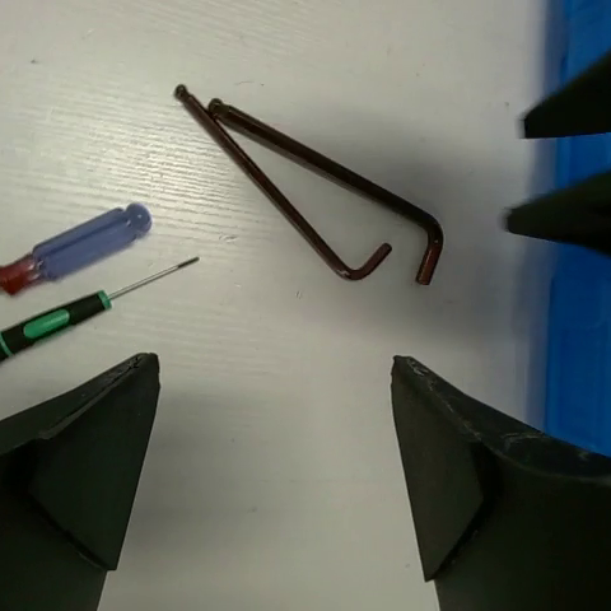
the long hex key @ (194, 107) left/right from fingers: Left: 0.046 metres.
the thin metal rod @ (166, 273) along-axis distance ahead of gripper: 0.098 metres.
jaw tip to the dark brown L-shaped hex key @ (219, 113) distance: 0.166 metres.
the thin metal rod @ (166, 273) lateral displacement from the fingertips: Left: 0.060 metres.
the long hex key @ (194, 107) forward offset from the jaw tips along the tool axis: 0.161 metres.
